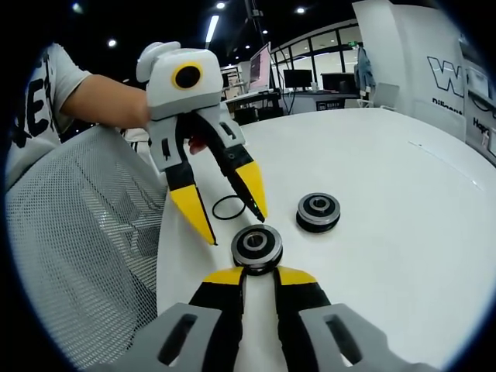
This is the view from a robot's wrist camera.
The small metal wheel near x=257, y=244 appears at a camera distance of 5 inches.
